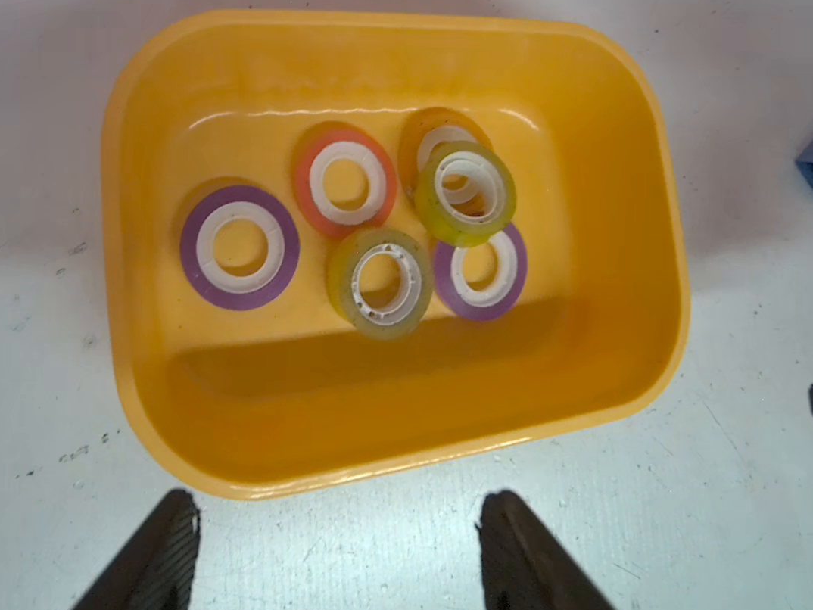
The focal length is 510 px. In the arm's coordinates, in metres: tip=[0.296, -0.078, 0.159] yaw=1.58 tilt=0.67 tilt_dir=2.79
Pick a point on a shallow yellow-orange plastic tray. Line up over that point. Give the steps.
Shallow yellow-orange plastic tray: at (271, 405)
Going straight down, the gripper lands at: (250, 397)
Gap right in the image ≈ 0.010 m
Gap up in the image ≈ -0.004 m
Image right, in the arm's axes = (cos(yaw), sin(yaw)) = (cos(1.58), sin(1.58)) = (-0.009, 1.000)
Image up, in the arm's axes = (-sin(yaw), cos(yaw)) = (-1.000, -0.009)
Move = gap right × image right + gap up × image up = 0.010 × (-0.009, 1.000) + (-0.004) × (-1.000, -0.009) = (0.004, 0.010) m
New position = tip + move = (0.296, -0.078) + (0.004, 0.010) = (0.300, -0.068) m
Length of the move = √(0.004² + 0.010²) = 0.011 m
Lined up before moving (within 0.02 m)? 0.011 < 0.02, so yes
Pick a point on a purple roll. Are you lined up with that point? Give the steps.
Purple roll: at (236, 203)
Going straight down, the gripper lands at: (250, 397)
Gap right in the image ≈ -0.008 m
Gap up in the image ≈ 0.084 m
Image right, in the arm's axes = (cos(yaw), sin(yaw)) = (cos(1.58), sin(1.58)) = (-0.009, 1.000)
Image up, in the arm's axes = (-sin(yaw), cos(yaw)) = (-1.000, -0.009)
Move = gap right × image right + gap up × image up = -0.008 × (-0.009, 1.000) + 0.084 × (-1.000, -0.009) = (-0.084, -0.009) m
New position = tip + move = (0.296, -0.078) + (-0.084, -0.009) = (0.212, -0.087) m
Length of the move = √((-0.084)² + (-0.009)²) = 0.084 m
Lined up (within 0.02 m)? 0.084 ≥ 0.02, so no
